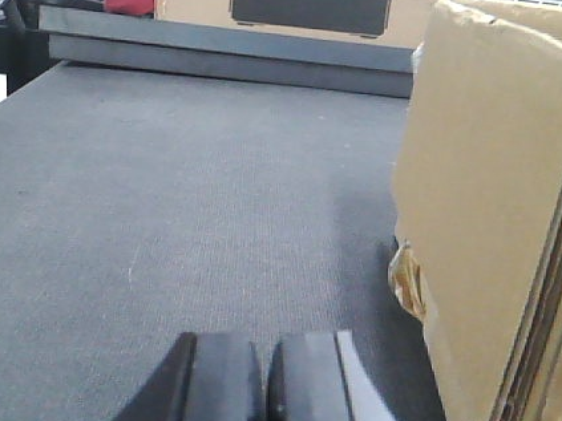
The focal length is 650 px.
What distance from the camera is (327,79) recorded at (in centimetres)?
98.2

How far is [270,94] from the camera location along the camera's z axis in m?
0.920

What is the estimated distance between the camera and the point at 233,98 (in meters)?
0.888

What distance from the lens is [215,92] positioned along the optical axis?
35.61 inches

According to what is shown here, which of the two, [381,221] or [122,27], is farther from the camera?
[122,27]

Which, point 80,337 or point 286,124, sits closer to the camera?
point 80,337

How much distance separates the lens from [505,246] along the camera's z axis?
262 mm

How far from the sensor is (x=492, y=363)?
26.5 cm

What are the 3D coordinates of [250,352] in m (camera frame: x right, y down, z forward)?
(-0.005, 0.021, 0.097)

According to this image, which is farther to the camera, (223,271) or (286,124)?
(286,124)

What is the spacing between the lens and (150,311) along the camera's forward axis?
40.6 cm

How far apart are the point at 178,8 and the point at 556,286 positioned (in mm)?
819

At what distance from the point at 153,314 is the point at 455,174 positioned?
19.8cm

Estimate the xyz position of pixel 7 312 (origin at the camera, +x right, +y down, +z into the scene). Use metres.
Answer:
(-0.162, 0.060, 0.386)

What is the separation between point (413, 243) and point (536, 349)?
0.196 meters

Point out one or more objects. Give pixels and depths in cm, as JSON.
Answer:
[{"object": "carton", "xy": [536, 230], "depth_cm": 23.6}, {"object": "belt", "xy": [112, 230], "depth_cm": 49.8}]

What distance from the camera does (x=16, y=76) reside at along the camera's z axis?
1299 mm

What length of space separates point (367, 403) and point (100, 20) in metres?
0.932
